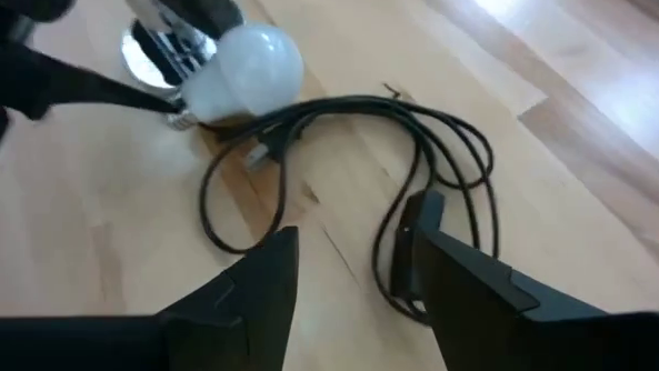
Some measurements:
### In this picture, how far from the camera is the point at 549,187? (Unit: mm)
About 213 mm from the camera.

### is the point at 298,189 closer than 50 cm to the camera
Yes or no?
Yes.

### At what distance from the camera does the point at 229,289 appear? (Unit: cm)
About 6.7 cm.

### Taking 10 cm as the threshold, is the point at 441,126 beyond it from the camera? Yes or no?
Yes.

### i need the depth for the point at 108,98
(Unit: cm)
It's 18.5 cm away.

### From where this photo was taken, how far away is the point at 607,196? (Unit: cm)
It's roughly 20.8 cm from the lens.

